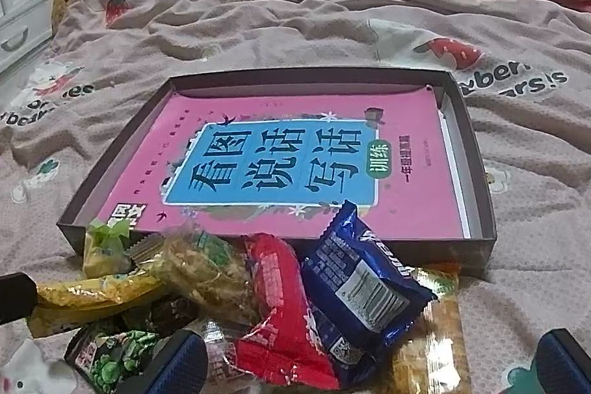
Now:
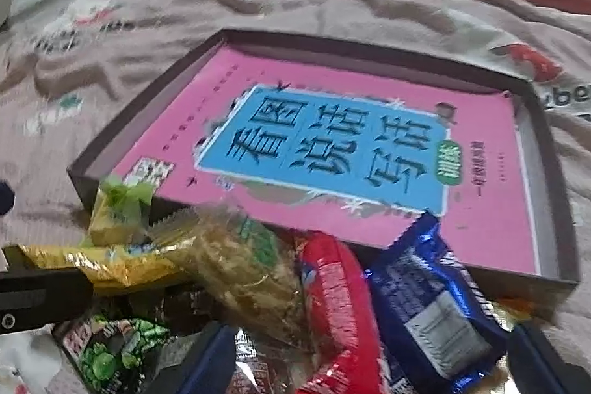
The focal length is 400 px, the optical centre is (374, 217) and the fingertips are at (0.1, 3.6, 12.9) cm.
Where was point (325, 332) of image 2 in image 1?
[264, 303]
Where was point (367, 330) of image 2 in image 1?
[292, 294]
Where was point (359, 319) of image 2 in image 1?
[286, 288]
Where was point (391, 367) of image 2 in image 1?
[324, 326]
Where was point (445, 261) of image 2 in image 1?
[363, 238]
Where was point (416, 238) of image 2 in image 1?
[338, 224]
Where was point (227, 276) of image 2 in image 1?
[191, 278]
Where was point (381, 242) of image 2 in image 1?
[316, 233]
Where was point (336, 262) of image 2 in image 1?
[273, 253]
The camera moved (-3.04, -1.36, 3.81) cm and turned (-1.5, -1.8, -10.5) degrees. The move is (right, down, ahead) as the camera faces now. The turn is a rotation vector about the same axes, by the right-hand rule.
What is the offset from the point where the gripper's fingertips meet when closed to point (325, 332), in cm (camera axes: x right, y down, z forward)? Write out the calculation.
In image 1: (264, 303)
Lens distortion: small
Without the rotation = (264, 303) rotated by (1.5, 1.8, 10.5) degrees = (265, 271)
Shift in y = 271 − 332 = -61 px
Pixels from centre = 271 − 217 = 54 px
Depth = (focal length × move down − pixels from centre × move ahead) / shift = (400 × (-1.36) − 54 × 3.81) / (-61) = (-544 − 205.74) / (-61) = -749.74 / (-61) = 12.3 cm
Right of the camera = (x − centre x) × depth / focal length = (325 − 374) × 12.3 / 400 = -1.5 cm
Down from the camera = (y − centre y) × depth / focal length = (332 − 217) × 12.3 / 400 = 3.5 cm
From the fingertips = (right, down, depth) − fingertips = (-1.5, 3.5, 12.3) − (0.1, 3.6, 12.9) = (-1.6, -0.1, -0.6) cm
Would the fingertips close on that exact spot? yes
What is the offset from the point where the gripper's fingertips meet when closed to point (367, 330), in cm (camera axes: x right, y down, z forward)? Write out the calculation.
In image 1: (292, 294)
Lens distortion: small
Without the rotation = (292, 294) rotated by (1.5, 1.8, 10.5) degrees = (294, 268)
Shift in x = 294 − 367 = -73 px
Pixels from centre = 294 − 374 = -80 px
Depth = (focal length × move right − pixels from centre × move ahead) / shift = (400 × (-3.04) − (-80) × 3.81) / (-73) = (-1216 − (-304.8)) / (-73) = -911.2 / (-73) = 12.5 cm
Right of the camera = (x − centre x) × depth / focal length = (367 − 374) × 12.5 / 400 = -0.2 cm
Down from the camera = (y − centre y) × depth / focal length = (330 − 217) × 12.5 / 400 = 3.5 cm
From the fingertips = (right, down, depth) − fingertips = (-0.2, 3.5, 12.5) − (0.1, 3.6, 12.9) = (-0.3, -0.1, -0.4) cm
Would the fingertips close on that exact spot? yes
